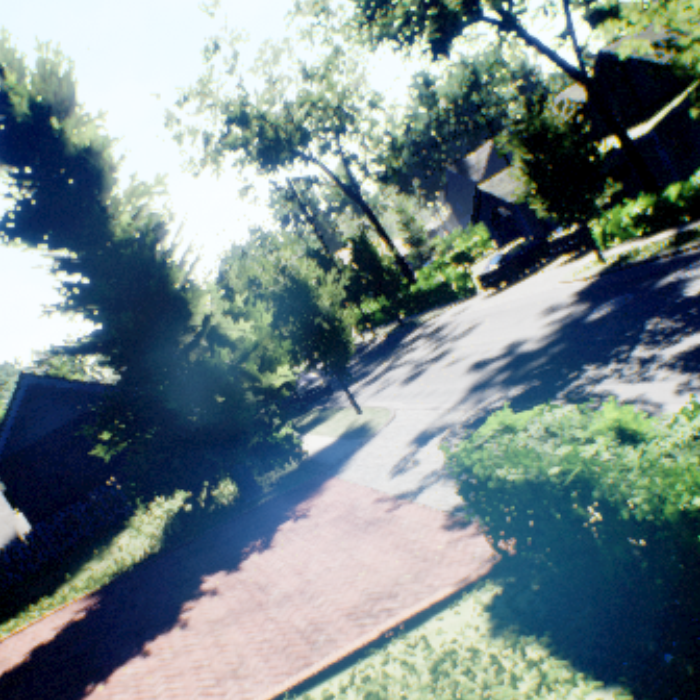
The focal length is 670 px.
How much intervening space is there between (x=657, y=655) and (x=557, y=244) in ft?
91.8

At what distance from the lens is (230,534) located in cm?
1609

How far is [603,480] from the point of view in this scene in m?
6.10

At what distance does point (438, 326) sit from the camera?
34364 millimetres

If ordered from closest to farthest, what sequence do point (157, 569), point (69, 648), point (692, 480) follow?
1. point (692, 480)
2. point (69, 648)
3. point (157, 569)

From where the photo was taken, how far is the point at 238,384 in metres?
18.4

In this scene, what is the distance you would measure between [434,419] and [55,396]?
13575mm

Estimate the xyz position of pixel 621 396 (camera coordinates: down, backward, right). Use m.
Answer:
(0.90, -12.51, 4.79)

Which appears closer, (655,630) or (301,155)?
(655,630)

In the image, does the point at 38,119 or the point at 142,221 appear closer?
the point at 38,119

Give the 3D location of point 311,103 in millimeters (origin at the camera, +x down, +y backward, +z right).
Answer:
(-15698, -44341, -2743)

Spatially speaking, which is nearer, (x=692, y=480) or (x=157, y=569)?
(x=692, y=480)

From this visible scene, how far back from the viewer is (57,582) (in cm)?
1828

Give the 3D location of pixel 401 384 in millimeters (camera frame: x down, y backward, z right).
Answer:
(1365, -25073, 1773)

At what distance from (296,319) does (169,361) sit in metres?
4.82

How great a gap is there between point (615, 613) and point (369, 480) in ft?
30.0

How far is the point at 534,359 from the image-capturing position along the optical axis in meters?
18.2

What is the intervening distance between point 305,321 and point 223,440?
6.33 meters

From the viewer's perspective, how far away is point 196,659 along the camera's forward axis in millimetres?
9547

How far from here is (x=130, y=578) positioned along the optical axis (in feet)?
52.0

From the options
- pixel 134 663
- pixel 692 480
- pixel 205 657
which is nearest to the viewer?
pixel 692 480

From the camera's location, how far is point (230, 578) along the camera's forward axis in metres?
12.7

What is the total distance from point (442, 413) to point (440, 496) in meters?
5.58
